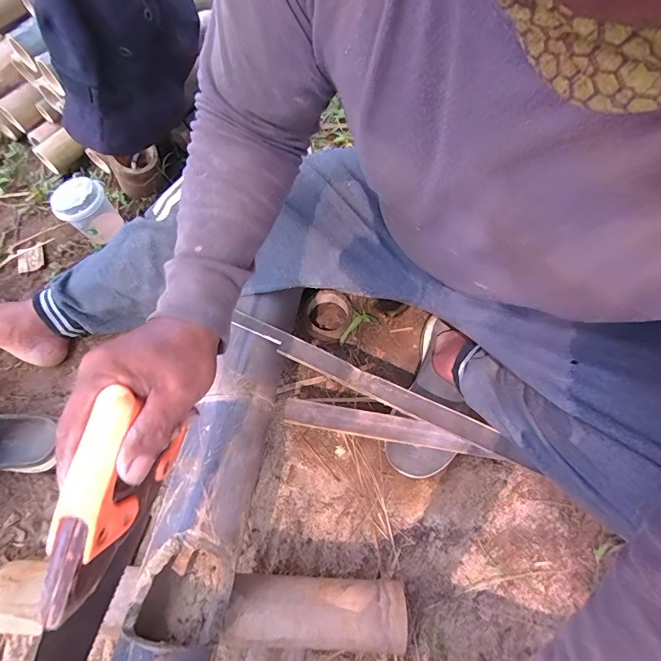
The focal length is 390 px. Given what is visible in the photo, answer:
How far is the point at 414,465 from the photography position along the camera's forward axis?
1.816 feet

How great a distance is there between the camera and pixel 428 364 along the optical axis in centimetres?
57.4

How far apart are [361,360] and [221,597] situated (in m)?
0.377

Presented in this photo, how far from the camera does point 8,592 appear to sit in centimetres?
44.6

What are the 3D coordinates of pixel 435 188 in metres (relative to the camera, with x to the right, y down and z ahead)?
(0.071, -0.096, 0.263)

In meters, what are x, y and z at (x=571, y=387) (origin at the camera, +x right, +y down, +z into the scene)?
(0.204, 0.048, 0.329)

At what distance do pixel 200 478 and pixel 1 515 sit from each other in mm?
400

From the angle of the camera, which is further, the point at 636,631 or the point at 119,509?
the point at 119,509

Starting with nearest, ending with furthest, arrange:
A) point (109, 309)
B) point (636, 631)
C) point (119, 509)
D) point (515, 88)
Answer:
point (515, 88) → point (636, 631) → point (119, 509) → point (109, 309)

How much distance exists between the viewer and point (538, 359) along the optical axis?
1.183 feet

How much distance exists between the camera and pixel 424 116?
0.216 meters

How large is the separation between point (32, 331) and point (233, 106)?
528 millimetres

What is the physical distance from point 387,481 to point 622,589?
1.211 feet

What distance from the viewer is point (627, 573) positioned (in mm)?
225

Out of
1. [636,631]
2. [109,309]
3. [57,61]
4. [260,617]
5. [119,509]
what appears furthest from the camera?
[109,309]

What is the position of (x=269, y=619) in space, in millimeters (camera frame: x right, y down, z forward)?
(-68, 326, 437)

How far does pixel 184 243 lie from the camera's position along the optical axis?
1.018ft

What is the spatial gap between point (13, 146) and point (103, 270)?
500 mm

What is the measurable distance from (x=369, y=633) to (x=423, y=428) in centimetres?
24.9

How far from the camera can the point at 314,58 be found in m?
0.248

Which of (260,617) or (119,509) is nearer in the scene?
(119,509)

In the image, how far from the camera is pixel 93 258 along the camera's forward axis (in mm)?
592

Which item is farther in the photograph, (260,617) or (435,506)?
(435,506)
